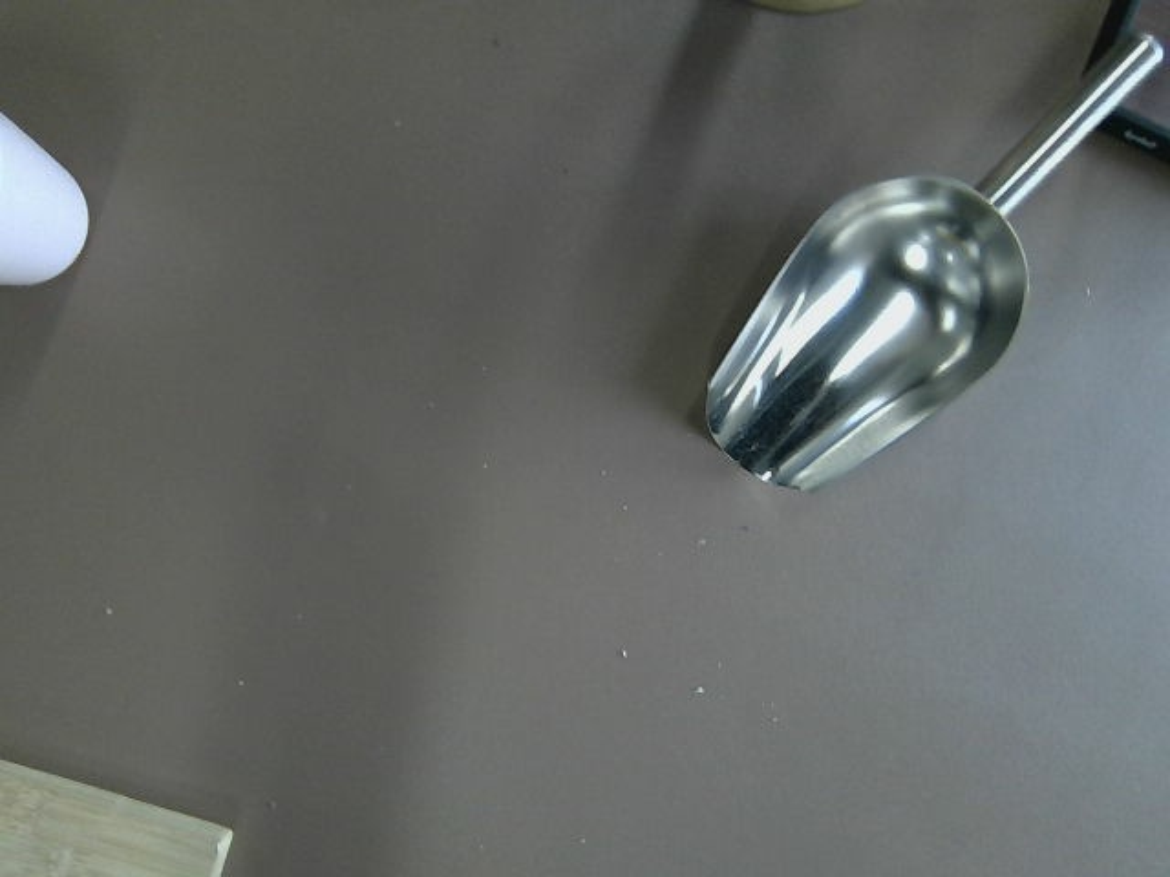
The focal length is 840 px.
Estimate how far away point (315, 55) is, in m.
0.377
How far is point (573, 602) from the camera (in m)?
0.388
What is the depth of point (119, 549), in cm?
37.4
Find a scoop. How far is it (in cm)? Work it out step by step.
Pixel: (896, 302)
Endpoints: (878, 183), (1017, 322)
Size in the image = sqrt((1017 - 878)**2 + (322 - 183)**2) = 197 px
Physical size ~ 8.3 cm
Depth = focal length * physical size / size in the image = 840 * 8.3 / 197 = 35.4 cm
